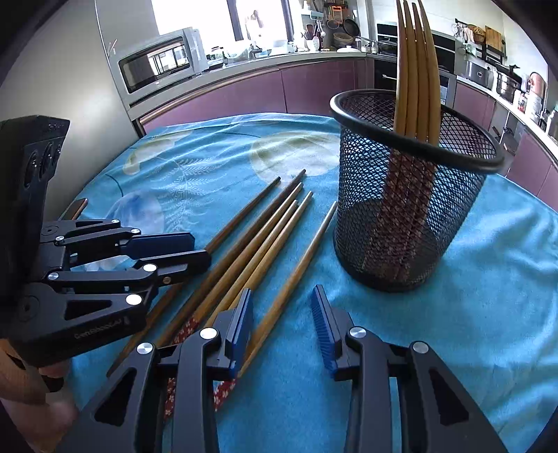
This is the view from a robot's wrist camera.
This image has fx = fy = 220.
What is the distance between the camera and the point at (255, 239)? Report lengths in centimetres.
16.0 centimetres
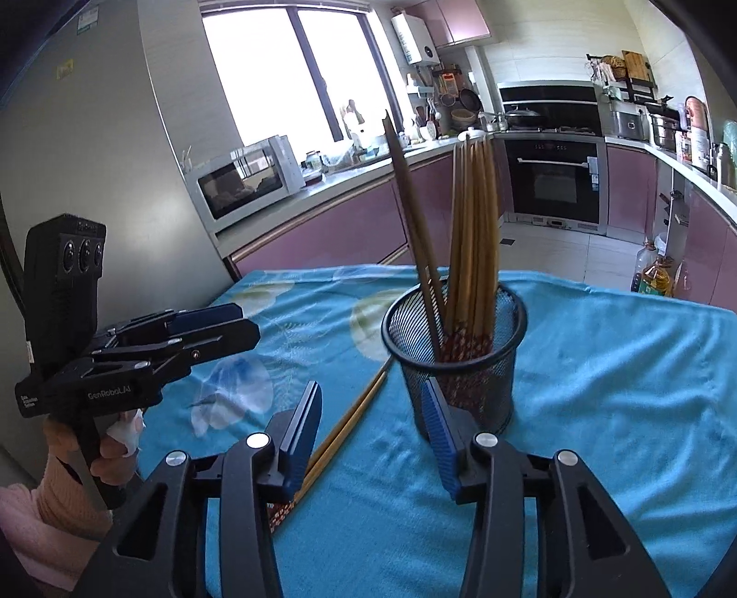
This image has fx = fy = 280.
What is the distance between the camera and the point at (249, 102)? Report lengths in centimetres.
110.3 centimetres
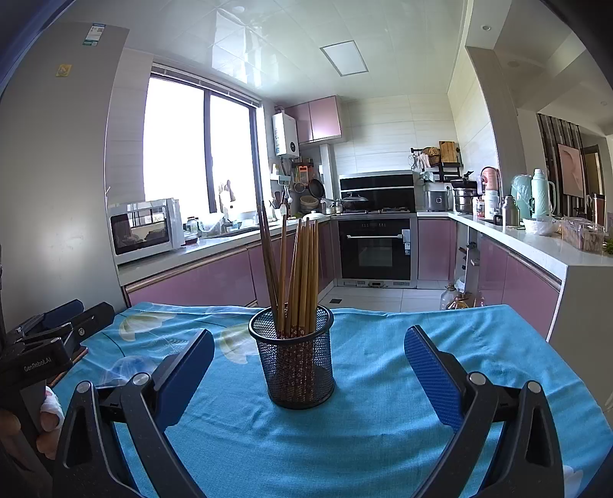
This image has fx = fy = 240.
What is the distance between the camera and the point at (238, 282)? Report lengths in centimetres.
120.4 centimetres
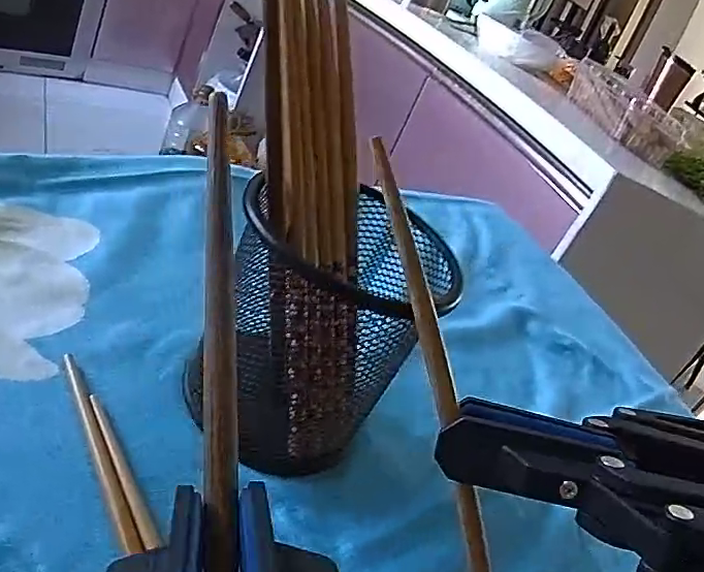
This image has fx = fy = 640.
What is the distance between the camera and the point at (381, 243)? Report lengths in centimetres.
27.6 centimetres
